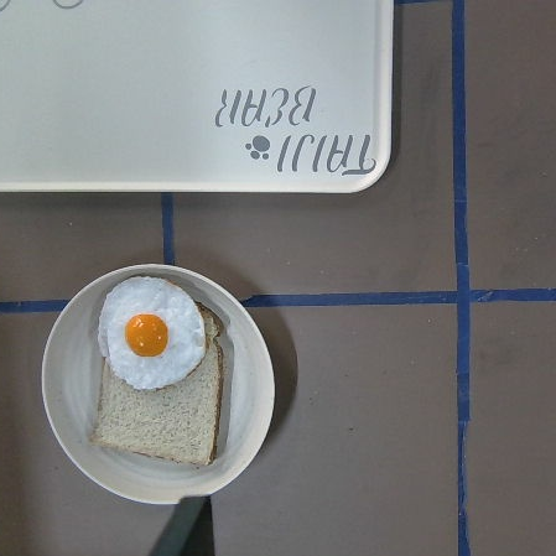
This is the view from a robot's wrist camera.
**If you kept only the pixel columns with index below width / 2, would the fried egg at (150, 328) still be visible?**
yes

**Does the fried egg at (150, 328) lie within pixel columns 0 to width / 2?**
yes

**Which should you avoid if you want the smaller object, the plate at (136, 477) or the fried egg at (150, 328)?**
the plate

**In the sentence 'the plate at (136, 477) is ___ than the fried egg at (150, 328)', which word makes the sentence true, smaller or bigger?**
bigger

